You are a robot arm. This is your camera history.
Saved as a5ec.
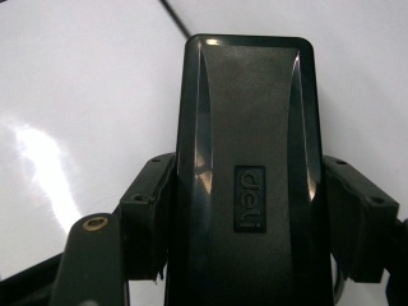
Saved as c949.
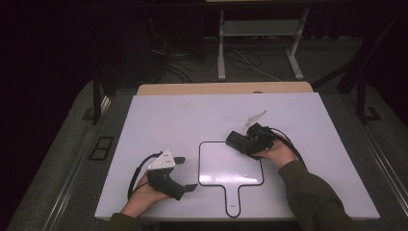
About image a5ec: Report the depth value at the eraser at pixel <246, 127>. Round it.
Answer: roughly 8 cm
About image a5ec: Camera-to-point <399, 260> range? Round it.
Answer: roughly 6 cm
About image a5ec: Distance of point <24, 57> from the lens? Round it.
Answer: roughly 14 cm
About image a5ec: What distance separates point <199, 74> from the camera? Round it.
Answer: roughly 9 cm
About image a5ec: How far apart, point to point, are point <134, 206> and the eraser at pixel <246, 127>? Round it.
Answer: roughly 4 cm
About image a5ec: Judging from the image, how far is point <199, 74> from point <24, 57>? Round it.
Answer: roughly 11 cm
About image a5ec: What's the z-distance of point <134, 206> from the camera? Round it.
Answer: roughly 6 cm
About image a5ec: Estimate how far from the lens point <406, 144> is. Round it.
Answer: roughly 13 cm
